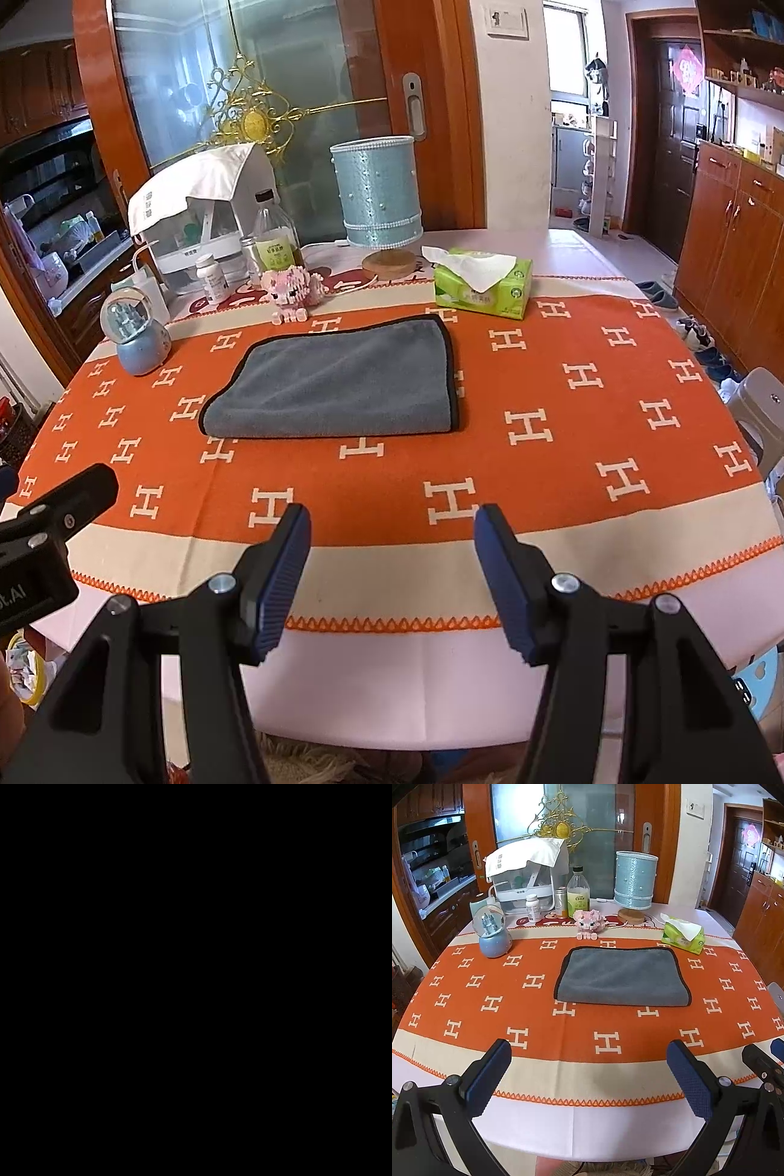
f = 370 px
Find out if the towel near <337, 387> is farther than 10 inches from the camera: yes
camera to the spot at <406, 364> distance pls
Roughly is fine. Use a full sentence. The photo places the spot at <406, 364> at a depth of 17 inches.
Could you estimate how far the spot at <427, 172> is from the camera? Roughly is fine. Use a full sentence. Looking through the camera, the spot at <427, 172> is about 28 inches away.
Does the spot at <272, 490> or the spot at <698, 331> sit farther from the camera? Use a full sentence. Between the spot at <272, 490> and the spot at <698, 331>, the more distant from the lens is the spot at <698, 331>.
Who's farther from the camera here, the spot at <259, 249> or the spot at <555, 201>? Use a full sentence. Of the spot at <259, 249> and the spot at <555, 201>, the camera is farther from the spot at <555, 201>.
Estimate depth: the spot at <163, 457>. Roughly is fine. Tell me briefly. The spot at <163, 457> is at a depth of 16 inches.
